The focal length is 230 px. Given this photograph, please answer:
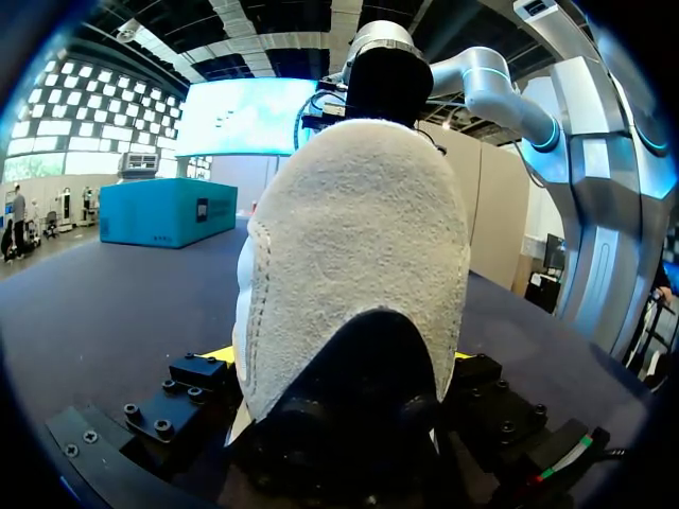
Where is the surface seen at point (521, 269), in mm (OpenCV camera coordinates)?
(2334, 128, 2142)

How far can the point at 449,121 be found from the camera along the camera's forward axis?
13.510 feet

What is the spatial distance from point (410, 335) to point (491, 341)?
0.18m

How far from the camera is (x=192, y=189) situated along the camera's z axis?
38.2 cm

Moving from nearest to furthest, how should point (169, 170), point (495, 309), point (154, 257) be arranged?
1. point (495, 309)
2. point (154, 257)
3. point (169, 170)

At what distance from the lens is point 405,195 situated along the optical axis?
57 mm

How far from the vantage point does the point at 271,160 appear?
2.21 m

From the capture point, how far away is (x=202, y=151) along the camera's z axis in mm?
1269

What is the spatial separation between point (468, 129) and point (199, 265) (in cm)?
590.7

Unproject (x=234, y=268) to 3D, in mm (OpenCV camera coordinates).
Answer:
(-148, 13, 301)

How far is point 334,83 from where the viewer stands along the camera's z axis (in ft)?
0.63

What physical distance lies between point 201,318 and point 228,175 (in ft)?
8.52

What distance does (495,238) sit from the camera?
2.17 metres

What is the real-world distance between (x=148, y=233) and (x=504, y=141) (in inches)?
219.77

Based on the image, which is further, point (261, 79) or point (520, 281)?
point (520, 281)

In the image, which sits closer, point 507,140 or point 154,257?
point 154,257

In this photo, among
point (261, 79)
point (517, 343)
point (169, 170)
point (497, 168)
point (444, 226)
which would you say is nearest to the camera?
point (444, 226)

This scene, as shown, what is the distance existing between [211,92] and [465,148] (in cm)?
248.7

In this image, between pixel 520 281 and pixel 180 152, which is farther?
pixel 520 281

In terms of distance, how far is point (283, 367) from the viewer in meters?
0.05

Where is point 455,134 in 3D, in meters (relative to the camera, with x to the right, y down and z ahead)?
(1.286, -1.368, 1.917)

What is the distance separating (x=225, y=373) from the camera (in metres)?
0.07

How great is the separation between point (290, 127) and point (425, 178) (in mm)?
1630
